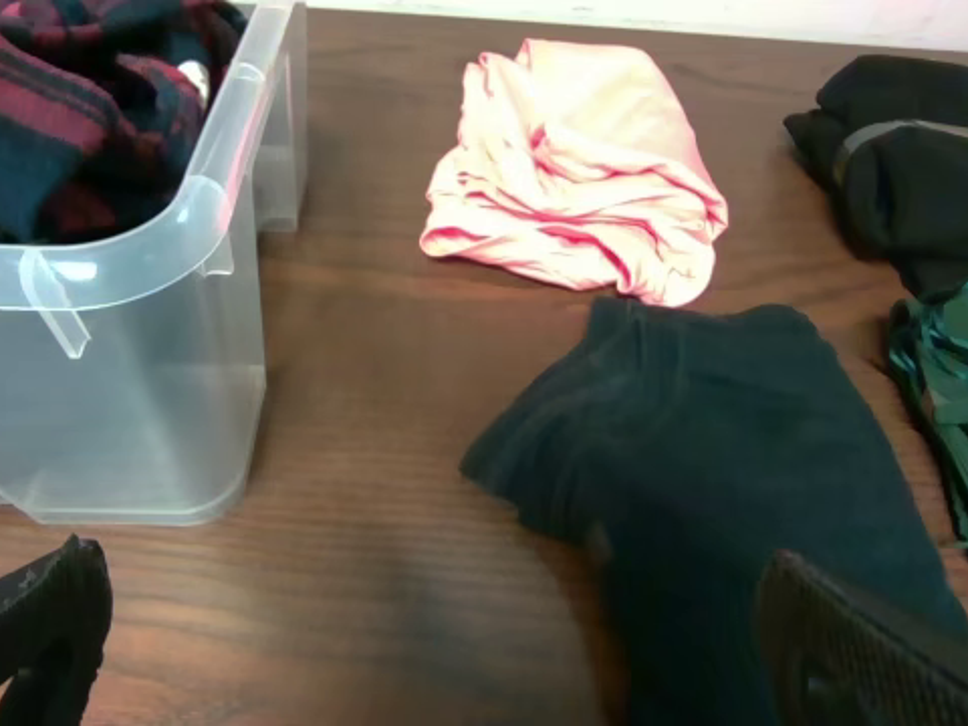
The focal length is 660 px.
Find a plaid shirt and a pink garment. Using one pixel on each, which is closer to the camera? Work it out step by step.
Plaid shirt: at (15, 109), depth ≈ 18.7 cm
Pink garment: at (573, 194), depth ≈ 32.3 cm
Comparison: 18.7 < 32.3
Closer to the camera: plaid shirt
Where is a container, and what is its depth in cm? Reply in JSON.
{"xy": [31, 380], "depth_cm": 15.8}
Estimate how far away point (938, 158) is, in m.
0.327
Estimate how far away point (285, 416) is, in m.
0.267
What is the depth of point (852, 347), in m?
0.303
